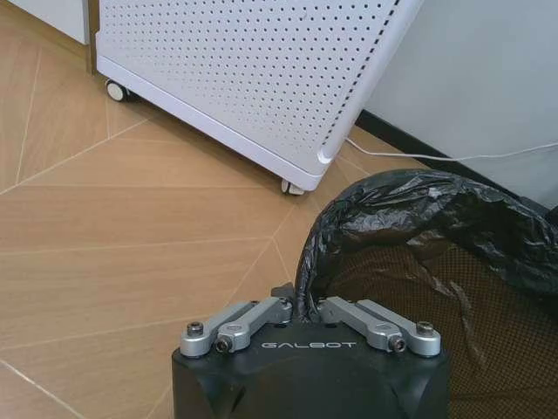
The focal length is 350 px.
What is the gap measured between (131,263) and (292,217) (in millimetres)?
330

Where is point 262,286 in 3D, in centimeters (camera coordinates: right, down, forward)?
(-3.0, 12.3, 58.5)

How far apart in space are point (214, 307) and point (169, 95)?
0.453m

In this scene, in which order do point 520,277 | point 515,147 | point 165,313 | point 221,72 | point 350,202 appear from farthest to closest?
point 515,147, point 221,72, point 165,313, point 520,277, point 350,202

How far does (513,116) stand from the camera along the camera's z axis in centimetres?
93.3

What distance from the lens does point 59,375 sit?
40.1cm

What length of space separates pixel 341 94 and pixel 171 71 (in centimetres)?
34.7

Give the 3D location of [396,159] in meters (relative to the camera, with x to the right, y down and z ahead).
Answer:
(0.359, -0.172, 1.064)

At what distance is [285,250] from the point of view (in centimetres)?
66.0

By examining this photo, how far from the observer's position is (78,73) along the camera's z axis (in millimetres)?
816

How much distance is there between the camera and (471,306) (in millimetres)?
264

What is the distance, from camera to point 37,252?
49.1 centimetres

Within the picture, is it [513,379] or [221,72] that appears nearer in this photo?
[513,379]

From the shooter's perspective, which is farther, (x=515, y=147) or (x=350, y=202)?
(x=515, y=147)

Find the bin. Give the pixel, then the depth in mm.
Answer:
(418,236), 249 mm

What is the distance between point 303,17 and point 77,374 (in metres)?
0.582

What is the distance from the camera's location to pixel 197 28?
605 millimetres

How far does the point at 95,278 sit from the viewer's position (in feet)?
1.625
